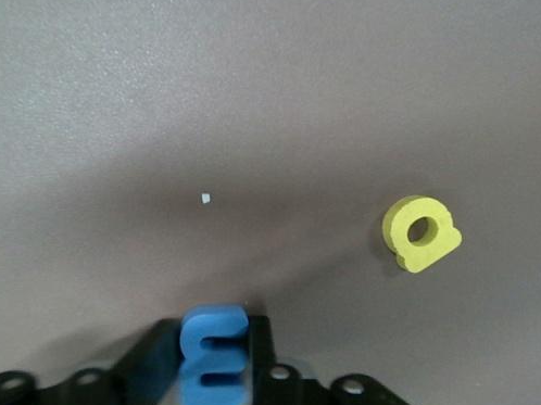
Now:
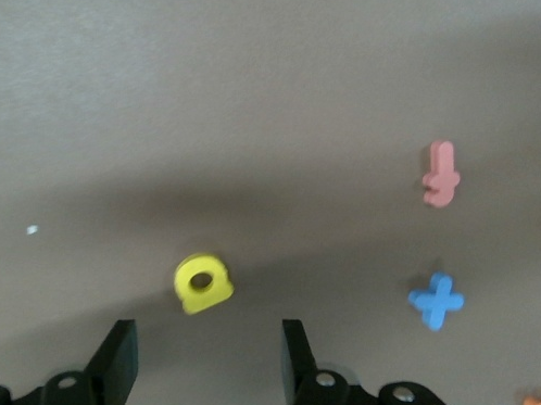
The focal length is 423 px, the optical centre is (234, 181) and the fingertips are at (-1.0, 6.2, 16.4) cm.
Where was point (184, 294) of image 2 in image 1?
[403, 249]
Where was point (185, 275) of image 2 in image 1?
[401, 224]
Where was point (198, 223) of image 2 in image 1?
[402, 157]
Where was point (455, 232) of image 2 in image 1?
out of view
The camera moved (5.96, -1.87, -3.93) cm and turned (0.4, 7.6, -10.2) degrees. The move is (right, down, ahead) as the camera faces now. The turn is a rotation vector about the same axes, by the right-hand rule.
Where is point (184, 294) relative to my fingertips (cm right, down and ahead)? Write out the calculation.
Same point in image 1: (403, 249)
Lens distortion: small
Without the rotation = (403, 249) rotated by (-0.4, -7.6, 10.2) degrees = (327, 272)
Shift in x = 327 − 184 = 143 px
Pixels from centre = 327 − 234 = 93 px
Depth = (focal length × move right − pixels from centre × move ahead) ÷ shift = (423 × 5.96 − 93 × (-3.93)) ÷ 143 = (2521.08 − (-365.49)) ÷ 143 = 2886.57 ÷ 143 = 20.2 cm
Right of the camera = (x − centre x) × depth ÷ focal length = (184 − 234) × 20.2 ÷ 423 = -2.4 cm
Down from the camera = (y − centre y) × depth ÷ focal length = (294 − 181) × 20.2 ÷ 423 = 5.4 cm
Offset = (right, down, depth) − fingertips = (-2.4, 5.4, 20.2) − (-1.0, 6.2, 16.4) = (-1.4, -0.8, 3.8) cm
Between the fingers? no
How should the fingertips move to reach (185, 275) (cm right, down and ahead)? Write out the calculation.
Same point in image 1: (401, 224)
Lens distortion: small
Without the rotation = (401, 224) rotated by (-0.4, -7.6, 10.2) degrees = (330, 248)
Shift in x = 330 − 185 = 145 px
Pixels from centre = 330 − 234 = 96 px
Depth = (focal length × move right − pixels from centre × move ahead) ÷ shift = (423 × 5.96 − 96 × (-3.93)) ÷ 145 = (2521.08 − (-377.28)) ÷ 145 = 2898.36 ÷ 145 = 20.0 cm
Right of the camera = (x − centre x) × depth ÷ focal length = (185 − 234) × 20.0 ÷ 423 = -2.3 cm
Down from the camera = (y − centre y) × depth ÷ focal length = (275 − 181) × 20.0 ÷ 423 = 4.4 cm
Offset = (right, down, depth) − fingertips = (-2.3, 4.4, 20.0) − (-1.0, 6.2, 16.4) = (-1.3, -1.8, 3.6) cm
Between the fingers? no
